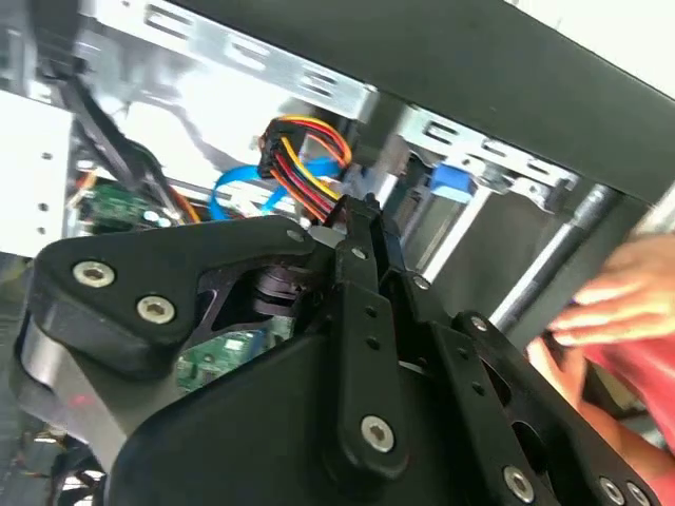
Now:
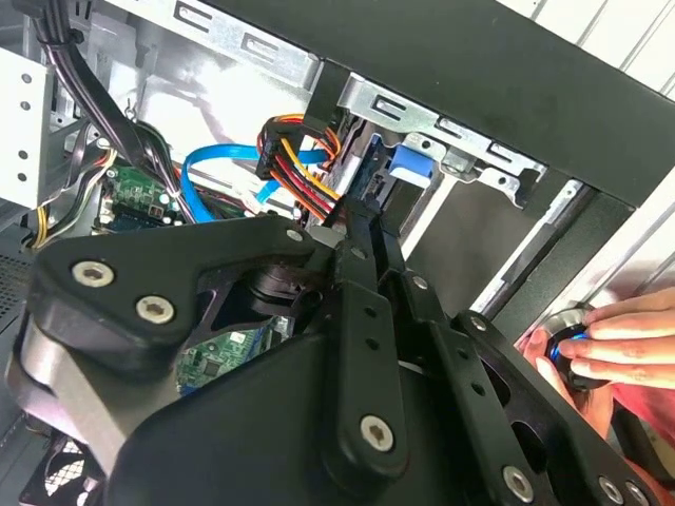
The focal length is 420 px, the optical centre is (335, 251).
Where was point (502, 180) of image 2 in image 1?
[533, 188]
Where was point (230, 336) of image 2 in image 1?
[227, 344]
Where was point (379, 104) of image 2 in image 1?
[431, 130]
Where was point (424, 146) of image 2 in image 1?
[464, 163]
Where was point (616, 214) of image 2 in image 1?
[636, 212]
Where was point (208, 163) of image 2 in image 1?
[193, 174]
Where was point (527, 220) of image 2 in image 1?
[555, 224]
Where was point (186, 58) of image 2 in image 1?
[163, 65]
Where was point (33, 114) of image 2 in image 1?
[55, 163]
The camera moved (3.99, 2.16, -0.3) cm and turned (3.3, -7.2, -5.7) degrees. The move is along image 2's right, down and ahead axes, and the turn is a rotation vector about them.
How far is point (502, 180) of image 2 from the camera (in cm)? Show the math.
In image 1: (533, 188)
Lens distortion: small
Without the rotation = (533, 188) rotated by (-3.3, 7.2, 5.7) degrees = (605, 233)
Disparity in x = 605 - 502 = 103 px
Pixels from centre = 605 - 335 = 270 px
Depth = (focal length * move right - pixels from centre * move ahead) / disparity = (420 * 3.99 - 270 * (-0.3)) / 103 = (1675.8 - (-81)) / 103 = 1756.8 / 103 = 17.1 cm
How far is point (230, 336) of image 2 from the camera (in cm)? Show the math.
In image 1: (227, 344)
Lens distortion: small
Without the rotation = (227, 344) rotated by (-3.3, 7.2, 5.7) degrees = (271, 358)
Disparity in x = 271 - 230 = 41 px
Pixels from centre = 271 - 335 = -64 px
Depth = (focal length * move right - pixels from centre * move ahead) / disparity = (420 * 3.99 - (-64) * (-0.3)) / 41 = (1675.8 - 19.2) / 41 = 1656.6 / 41 = 40.4 cm
